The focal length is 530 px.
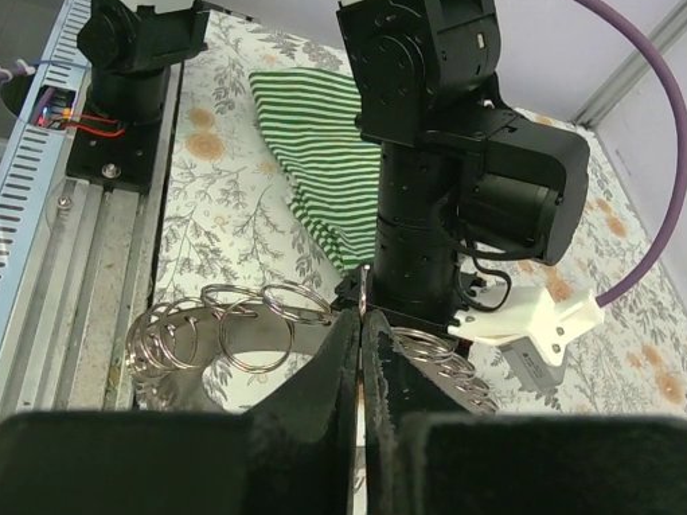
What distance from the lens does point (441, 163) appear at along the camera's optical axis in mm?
283

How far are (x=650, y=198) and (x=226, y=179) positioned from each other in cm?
69.9

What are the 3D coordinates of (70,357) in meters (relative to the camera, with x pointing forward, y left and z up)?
(0.385, 0.196, -0.072)

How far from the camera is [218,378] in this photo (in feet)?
1.37

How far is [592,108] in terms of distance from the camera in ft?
3.15

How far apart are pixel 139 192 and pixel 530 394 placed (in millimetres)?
428

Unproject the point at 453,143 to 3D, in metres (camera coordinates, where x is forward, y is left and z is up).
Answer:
(0.264, -0.056, 0.058)

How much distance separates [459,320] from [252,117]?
38.1cm

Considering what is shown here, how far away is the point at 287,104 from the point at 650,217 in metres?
0.62

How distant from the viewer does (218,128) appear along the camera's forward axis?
1.870ft

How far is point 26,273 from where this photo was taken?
15.97 inches

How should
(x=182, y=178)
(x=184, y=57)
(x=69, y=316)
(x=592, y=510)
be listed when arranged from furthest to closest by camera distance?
1. (x=182, y=178)
2. (x=184, y=57)
3. (x=69, y=316)
4. (x=592, y=510)

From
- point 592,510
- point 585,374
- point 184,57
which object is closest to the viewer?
point 592,510

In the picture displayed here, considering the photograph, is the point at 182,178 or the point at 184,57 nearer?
the point at 184,57

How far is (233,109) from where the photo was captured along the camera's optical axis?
596 millimetres

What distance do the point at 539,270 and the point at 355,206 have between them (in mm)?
254

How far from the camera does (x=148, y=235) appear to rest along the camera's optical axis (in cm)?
46.5

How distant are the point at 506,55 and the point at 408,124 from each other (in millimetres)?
697

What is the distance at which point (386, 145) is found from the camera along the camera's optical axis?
297 millimetres

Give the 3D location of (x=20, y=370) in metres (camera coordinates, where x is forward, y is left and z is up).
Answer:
(0.367, 0.221, -0.077)

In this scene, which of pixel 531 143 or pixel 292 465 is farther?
pixel 531 143

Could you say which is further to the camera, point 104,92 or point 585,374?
point 585,374

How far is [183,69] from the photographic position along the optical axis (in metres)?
0.60
